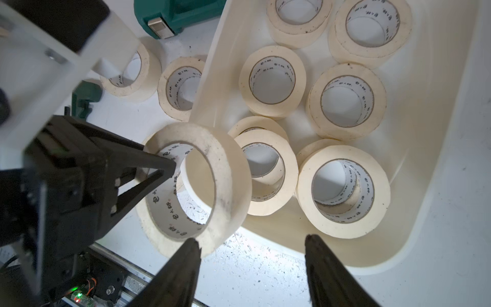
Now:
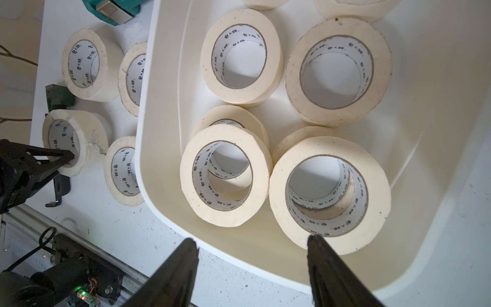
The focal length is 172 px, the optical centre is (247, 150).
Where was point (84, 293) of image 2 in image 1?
[79, 295]
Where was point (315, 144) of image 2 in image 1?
[336, 150]
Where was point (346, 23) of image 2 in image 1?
[355, 68]
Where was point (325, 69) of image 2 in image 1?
[336, 98]
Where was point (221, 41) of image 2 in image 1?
[257, 66]
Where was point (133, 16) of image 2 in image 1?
[175, 34]
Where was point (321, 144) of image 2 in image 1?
[340, 151]
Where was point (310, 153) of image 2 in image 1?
[332, 157]
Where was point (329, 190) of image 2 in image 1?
[337, 192]
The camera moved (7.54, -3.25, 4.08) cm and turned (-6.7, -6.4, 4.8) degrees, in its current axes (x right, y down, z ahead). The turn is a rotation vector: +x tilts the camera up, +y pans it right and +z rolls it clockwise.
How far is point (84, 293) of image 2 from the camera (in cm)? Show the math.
Match in image 1: (79, 295)
Lens distortion: small, but non-square pixels can throw off triangulation
Depth ≈ 36.4 cm
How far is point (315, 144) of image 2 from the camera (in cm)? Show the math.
Match in image 1: (336, 150)
Lens distortion: small
Corrected for the turn = (336, 150) rotated by (6.7, 6.4, -4.8) degrees = (362, 120)
Parallax in x = 362 - 315 = 47 px
Pixels from centre = 362 - 247 = 115 px
Depth = (focal length · move right - pixels from centre · move ahead) / parallax = (172 · 7.54 - 115 · 4.08) / 47 = (1296.88 - 469.2) / 47 = 827.68 / 47 = 17.6 cm
